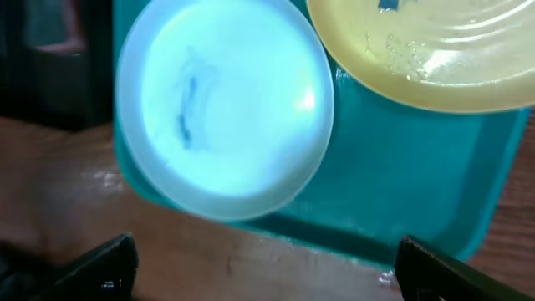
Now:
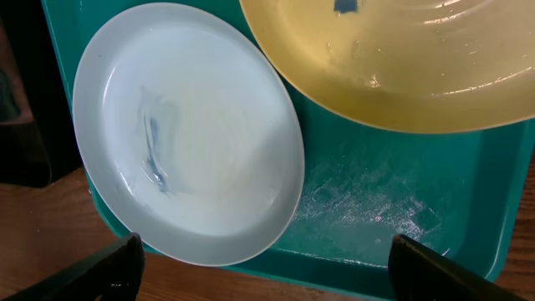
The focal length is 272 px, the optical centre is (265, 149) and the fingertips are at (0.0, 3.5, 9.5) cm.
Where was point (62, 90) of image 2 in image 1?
[110, 35]
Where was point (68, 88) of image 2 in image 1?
[120, 35]
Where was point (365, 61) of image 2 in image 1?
[396, 52]
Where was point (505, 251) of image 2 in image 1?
[482, 234]
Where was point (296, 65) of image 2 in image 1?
[339, 45]
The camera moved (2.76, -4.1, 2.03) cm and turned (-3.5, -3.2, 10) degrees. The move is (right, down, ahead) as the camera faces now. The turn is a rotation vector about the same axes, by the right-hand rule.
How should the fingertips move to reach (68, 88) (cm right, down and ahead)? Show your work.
Match in image 1: (120, 35)
Lens distortion: small
With the camera's turn undone = (120, 35) rotated by (3.5, 3.2, -10) degrees = (117, 45)
Shift in x = 117 - 68 = 49 px
Pixels from centre = 117 - 265 = -148 px
Depth = (focal length × move right - pixels from centre × move ahead) / shift = (272 × 2.76 - (-148) × 2.03) / 49 = (750.72 - (-300.44)) / 49 = 1051.16 / 49 = 21.5 cm
Right of the camera ≈ -15.8 cm
Down from the camera ≈ -4.9 cm
Offset = (right, down, depth) - fingertips = (-15.8, -4.9, 21.5) - (0.0, 3.5, 9.5) = (-15.8, -8.4, 12.0) cm
Between the fingers? no
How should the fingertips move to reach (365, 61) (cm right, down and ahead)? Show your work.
Match in image 1: (396, 52)
Lens distortion: small
With the camera's turn undone = (396, 52) rotated by (3.5, 3.2, -10) degrees = (397, 6)
Shift in y = 6 - 61 = -55 px
Pixels from centre = 6 - 149 = -143 px
Depth = (focal length × move down - pixels from centre × move ahead) / shift = (272 × (-4.1) - (-143) × 2.03) / (-55) = (-1115.2 - (-290.29)) / (-55) = -824.91 / (-55) = 15.0 cm
Right of the camera = (x - centre x) × depth / focal length = (365 - 265) × 15.0 / 272 = 5.5 cm
Down from the camera = (y - centre y) × depth / focal length = (61 - 149) × 15.0 / 272 = -4.9 cm
Offset = (right, down, depth) - fingertips = (5.5, -4.9, 15.0) - (0.0, 3.5, 9.5) = (5.5, -8.4, 5.5) cm
Between the fingers? no
